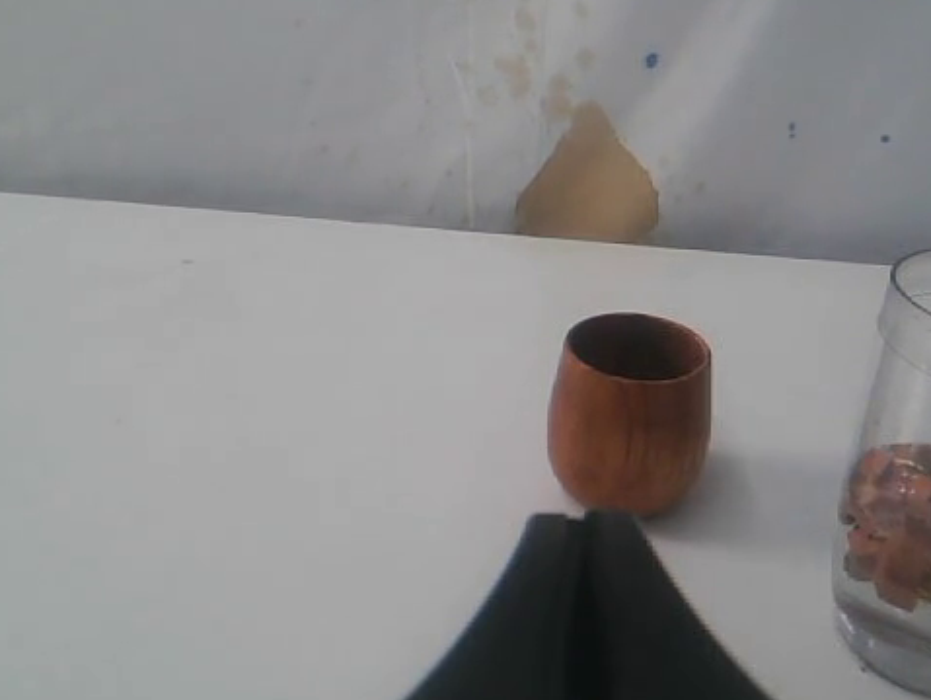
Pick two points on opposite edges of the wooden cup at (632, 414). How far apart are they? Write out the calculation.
True span ≈ 7.0 cm
Edges: (550, 414), (709, 414)
Span in pixels = 709 - 550 = 159 px
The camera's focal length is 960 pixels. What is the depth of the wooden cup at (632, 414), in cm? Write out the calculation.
Distance = focal length · true span / span in pixels = 960 · 7.0 / 159 = 42.3 cm
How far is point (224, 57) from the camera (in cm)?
72.8
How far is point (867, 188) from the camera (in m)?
0.754
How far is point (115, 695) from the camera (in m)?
0.326
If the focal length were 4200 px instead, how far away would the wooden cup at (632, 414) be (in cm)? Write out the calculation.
Distance = focal length · true span / span in pixels = 4200 · 7.0 / 159 = 184.9 cm
